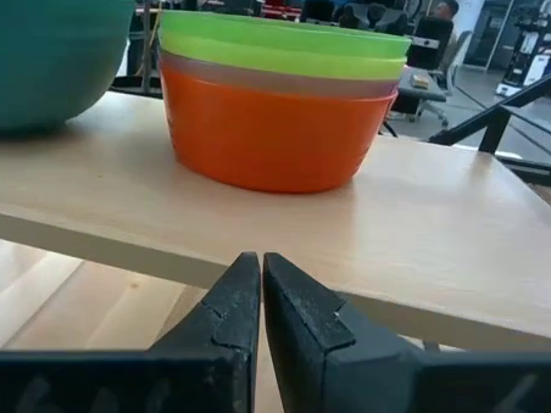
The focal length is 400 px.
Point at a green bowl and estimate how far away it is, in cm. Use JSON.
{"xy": [248, 31], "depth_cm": 14.4}
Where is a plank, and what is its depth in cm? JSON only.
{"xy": [423, 239], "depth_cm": 15.4}
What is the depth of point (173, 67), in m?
0.169
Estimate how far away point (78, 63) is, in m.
0.180
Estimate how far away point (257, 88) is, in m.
0.151
